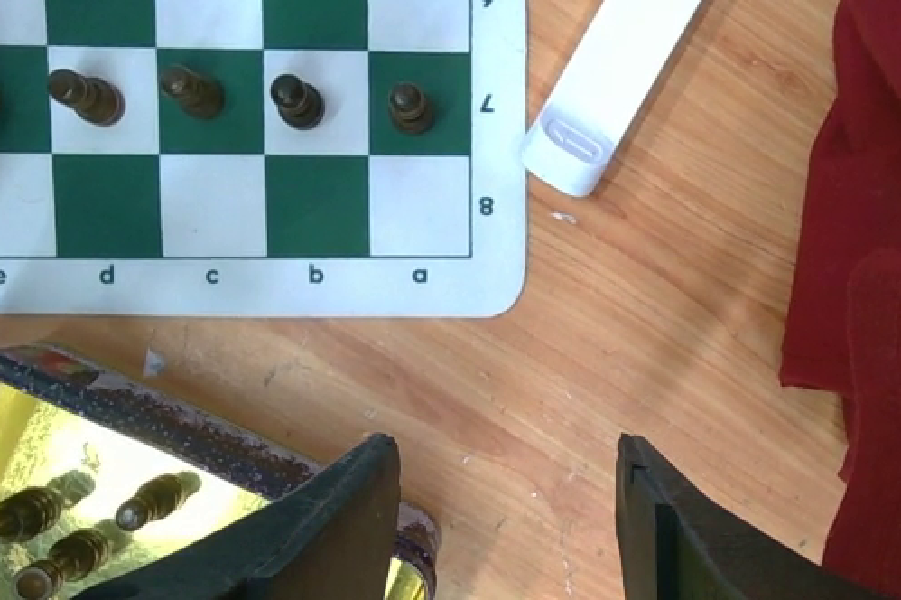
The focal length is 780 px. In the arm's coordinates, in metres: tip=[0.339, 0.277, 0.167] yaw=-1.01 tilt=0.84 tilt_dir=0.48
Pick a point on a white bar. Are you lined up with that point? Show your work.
White bar: at (584, 123)
Spot straight below the gripper: (489, 393)
Offset right in the image ≈ 0.031 m
Offset up in the image ≈ 0.095 m
Image right, in the arm's axes = (cos(yaw), sin(yaw)) = (cos(-1.01), sin(-1.01)) = (0.532, -0.847)
Image up, in the arm's axes = (-sin(yaw), cos(yaw)) = (0.847, 0.532)
Move = offset right × image right + offset up × image up = 0.031 × (0.532, -0.847) + 0.095 × (0.847, 0.532) = (0.097, 0.024) m
New position = tip + move = (0.339, 0.277) + (0.097, 0.024) = (0.436, 0.301) m
Length of the move = √(0.097² + 0.024²) = 0.100 m
Lined up (within 0.02 m)? 0.100 ≥ 0.02, so no
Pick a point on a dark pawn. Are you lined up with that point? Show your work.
Dark pawn: at (297, 96)
Spot straight below the gripper: (489, 393)
Offset right in the image ≈ -0.064 m
Offset up in the image ≈ 0.101 m
Image right, in the arm's axes = (cos(yaw), sin(yaw)) = (cos(-1.01), sin(-1.01)) = (0.532, -0.847)
Image up, in the arm's axes = (-sin(yaw), cos(yaw)) = (0.847, 0.532)
Move = offset right × image right + offset up × image up = -0.064 × (0.532, -0.847) + 0.101 × (0.847, 0.532) = (0.051, 0.108) m
New position = tip + move = (0.339, 0.277) + (0.051, 0.108) = (0.390, 0.385) m
Length of the move = √(0.051² + 0.108²) = 0.119 m
Lined up (within 0.02 m)? 0.119 ≥ 0.02, so no
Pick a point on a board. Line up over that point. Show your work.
Board: at (168, 214)
Spot straight below the gripper: (489, 393)
Offset right in the image ≈ -0.114 m
Offset up in the image ≈ 0.066 m
Image right, in the arm's axes = (cos(yaw), sin(yaw)) = (cos(-1.01), sin(-1.01)) = (0.532, -0.847)
Image up, in the arm's axes = (-sin(yaw), cos(yaw)) = (0.847, 0.532)
Move = offset right × image right + offset up × image up = -0.114 × (0.532, -0.847) + 0.066 × (0.847, 0.532) = (-0.005, 0.132) m
New position = tip + move = (0.339, 0.277) + (-0.005, 0.132) = (0.334, 0.409) m
Length of the move = √((-0.005)² + 0.132²) = 0.132 m
Lined up already (within 0.02 m)? 0.132 ≥ 0.02, so no
